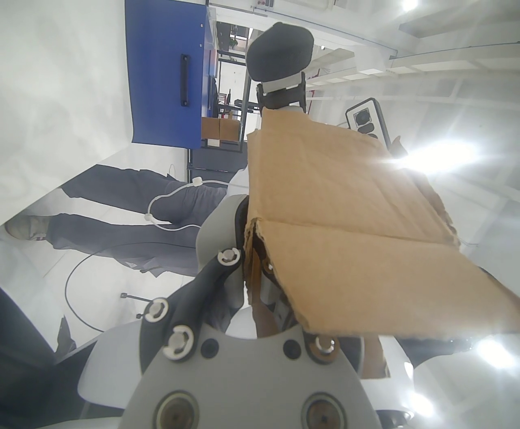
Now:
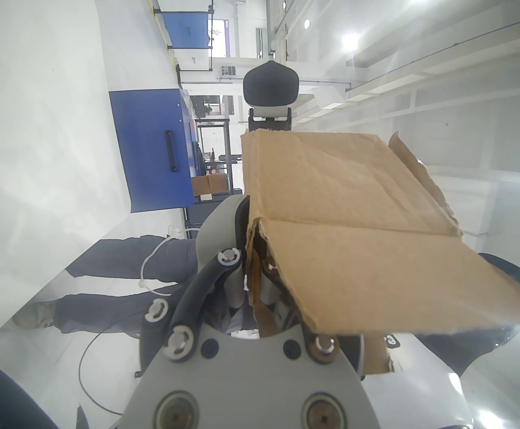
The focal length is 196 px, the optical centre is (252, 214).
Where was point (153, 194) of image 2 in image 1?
[158, 127]
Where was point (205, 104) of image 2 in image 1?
[231, 35]
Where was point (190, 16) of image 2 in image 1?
out of view
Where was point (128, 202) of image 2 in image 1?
[130, 129]
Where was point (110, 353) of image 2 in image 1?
[100, 273]
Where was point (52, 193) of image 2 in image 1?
[47, 103]
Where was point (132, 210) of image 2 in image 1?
[134, 140]
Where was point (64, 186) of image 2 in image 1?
[61, 97]
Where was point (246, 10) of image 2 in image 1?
out of view
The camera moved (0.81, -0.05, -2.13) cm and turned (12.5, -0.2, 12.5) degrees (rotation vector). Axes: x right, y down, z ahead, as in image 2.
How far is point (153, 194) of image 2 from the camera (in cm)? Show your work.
Same point in image 1: (158, 127)
Lens distortion: small
Corrected for the turn = (158, 127) rotated by (-12.5, 0.2, -12.5) degrees = (153, 195)
Parallax in y = 195 - 194 = 1 px, too small to triangulate
Depth by eye ≈ 69.6 cm
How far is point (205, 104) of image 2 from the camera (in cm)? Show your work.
Same point in image 1: (231, 35)
Lens distortion: too large to triangulate
Depth by eye ≈ 702.6 cm
